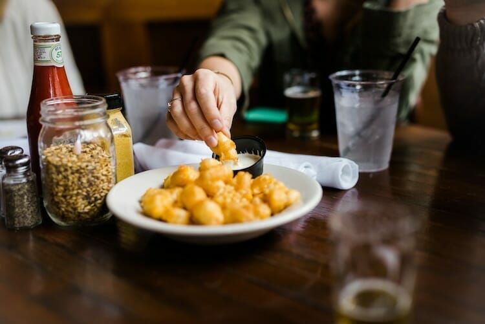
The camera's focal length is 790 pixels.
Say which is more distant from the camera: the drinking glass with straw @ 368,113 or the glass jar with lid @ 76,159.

The drinking glass with straw

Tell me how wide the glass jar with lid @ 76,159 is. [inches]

3.1 inches

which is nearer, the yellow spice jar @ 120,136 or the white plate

The white plate

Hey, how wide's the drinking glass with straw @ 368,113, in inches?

3.0 inches

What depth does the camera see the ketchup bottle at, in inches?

34.3 inches

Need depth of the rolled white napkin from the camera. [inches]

37.6 inches

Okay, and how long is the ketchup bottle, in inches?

7.4 inches

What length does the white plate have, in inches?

8.2 inches

